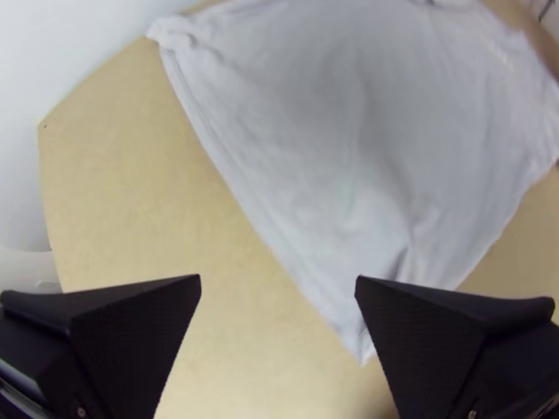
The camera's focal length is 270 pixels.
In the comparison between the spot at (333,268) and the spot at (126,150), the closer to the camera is the spot at (333,268).
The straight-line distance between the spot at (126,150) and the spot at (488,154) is 45 cm.
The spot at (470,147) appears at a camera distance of 26 cm.
